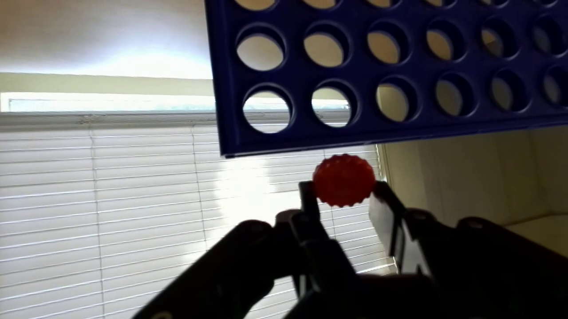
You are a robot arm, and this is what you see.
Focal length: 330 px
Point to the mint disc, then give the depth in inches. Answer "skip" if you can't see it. skip
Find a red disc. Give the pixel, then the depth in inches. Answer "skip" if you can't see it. 344,177, 6.2 inches
